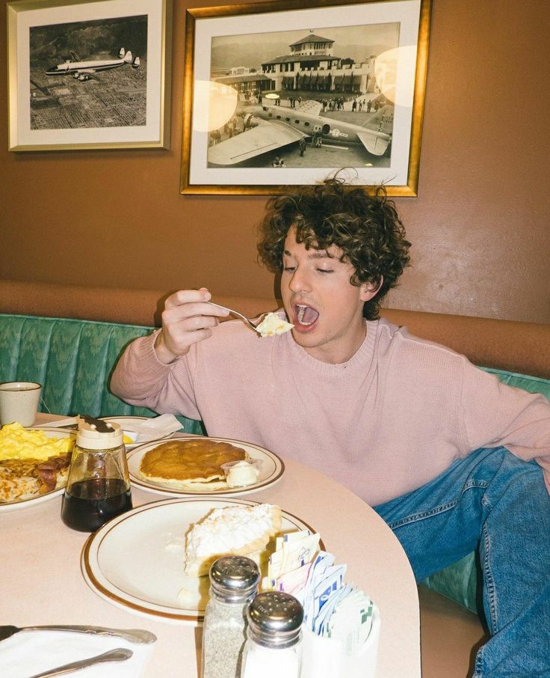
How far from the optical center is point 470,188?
7.21 ft

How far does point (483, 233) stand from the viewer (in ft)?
7.23

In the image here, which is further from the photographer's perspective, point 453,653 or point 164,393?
point 164,393

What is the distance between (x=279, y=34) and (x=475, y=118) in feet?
3.05

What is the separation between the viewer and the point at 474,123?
2164 millimetres

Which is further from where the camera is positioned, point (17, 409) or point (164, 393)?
point (164, 393)

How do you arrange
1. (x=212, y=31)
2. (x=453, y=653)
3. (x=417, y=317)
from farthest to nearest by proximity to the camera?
1. (x=212, y=31)
2. (x=417, y=317)
3. (x=453, y=653)

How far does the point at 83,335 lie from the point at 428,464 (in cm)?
156

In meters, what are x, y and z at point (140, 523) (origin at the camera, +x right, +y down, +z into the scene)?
(-0.23, 0.32, 0.91)

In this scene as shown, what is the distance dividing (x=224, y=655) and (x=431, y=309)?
1.99 m

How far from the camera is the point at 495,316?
2.24 m

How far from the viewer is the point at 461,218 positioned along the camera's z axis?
7.29 ft

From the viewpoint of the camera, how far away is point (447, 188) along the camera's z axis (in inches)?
87.5

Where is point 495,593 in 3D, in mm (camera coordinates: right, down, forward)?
(452, 522, 1083)

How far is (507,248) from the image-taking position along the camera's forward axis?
218cm

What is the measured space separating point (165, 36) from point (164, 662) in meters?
2.60

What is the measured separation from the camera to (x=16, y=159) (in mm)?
2857

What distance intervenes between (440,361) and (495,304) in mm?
771

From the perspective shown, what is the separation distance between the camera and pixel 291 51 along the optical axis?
2.32 m

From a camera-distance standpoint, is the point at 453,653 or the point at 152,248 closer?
the point at 453,653

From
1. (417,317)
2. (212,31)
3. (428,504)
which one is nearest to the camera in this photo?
(428,504)

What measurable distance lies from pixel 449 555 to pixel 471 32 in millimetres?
1980

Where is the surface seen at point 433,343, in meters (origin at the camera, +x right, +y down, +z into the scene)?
(0.52, 0.01, 1.72)
